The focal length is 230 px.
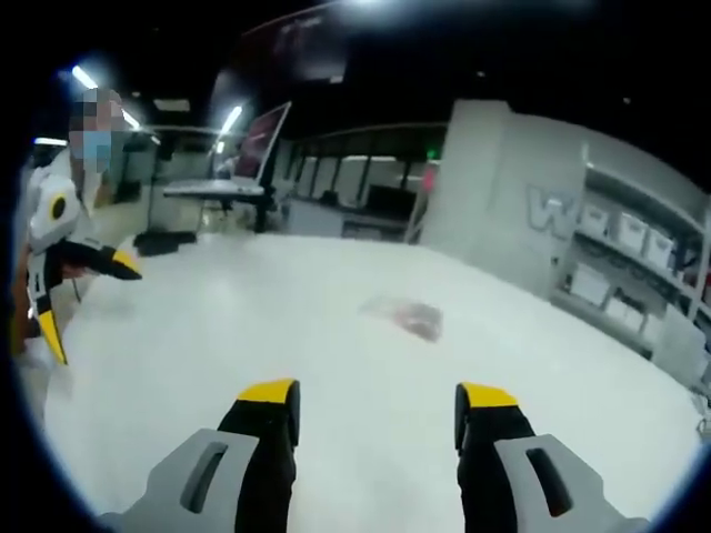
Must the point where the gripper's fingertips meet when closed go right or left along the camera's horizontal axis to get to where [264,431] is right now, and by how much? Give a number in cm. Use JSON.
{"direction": "left", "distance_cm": 4.6}

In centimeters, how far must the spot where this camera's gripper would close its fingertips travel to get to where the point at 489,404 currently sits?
6.3

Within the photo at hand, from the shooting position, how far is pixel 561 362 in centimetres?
30.8

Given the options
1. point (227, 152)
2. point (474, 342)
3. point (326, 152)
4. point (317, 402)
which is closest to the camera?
point (317, 402)

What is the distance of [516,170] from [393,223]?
1.613 metres

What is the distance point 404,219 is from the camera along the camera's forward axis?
9.430ft

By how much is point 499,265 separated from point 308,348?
102.54 inches

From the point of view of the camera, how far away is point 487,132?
213.8 centimetres

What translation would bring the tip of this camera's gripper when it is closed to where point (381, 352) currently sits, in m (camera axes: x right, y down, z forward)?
(0.001, 0.031, 0.132)

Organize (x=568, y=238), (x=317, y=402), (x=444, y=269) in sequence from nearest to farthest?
(x=317, y=402) < (x=444, y=269) < (x=568, y=238)

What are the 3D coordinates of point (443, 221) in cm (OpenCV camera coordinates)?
(85.7, -64.5, 262.8)

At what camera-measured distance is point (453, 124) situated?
2.374m

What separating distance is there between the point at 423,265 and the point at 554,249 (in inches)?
83.95

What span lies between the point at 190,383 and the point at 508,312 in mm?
616

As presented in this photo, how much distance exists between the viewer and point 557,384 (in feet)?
0.792

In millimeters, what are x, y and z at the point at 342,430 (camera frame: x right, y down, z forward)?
(-21, 114, 148)

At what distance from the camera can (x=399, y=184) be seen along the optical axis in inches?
140.07

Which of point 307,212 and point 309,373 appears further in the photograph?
point 307,212

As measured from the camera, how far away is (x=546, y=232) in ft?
6.522

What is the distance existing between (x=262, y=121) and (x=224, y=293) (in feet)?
1.949

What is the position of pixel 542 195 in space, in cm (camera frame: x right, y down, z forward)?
(188.0, -88.2, 196.9)

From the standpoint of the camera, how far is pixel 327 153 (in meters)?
4.349

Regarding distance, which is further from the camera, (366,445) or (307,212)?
(307,212)

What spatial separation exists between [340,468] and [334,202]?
262.7 cm

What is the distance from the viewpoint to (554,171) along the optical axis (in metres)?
1.822

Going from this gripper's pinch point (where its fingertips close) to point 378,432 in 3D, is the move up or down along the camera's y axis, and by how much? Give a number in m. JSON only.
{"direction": "down", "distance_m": 0.064}
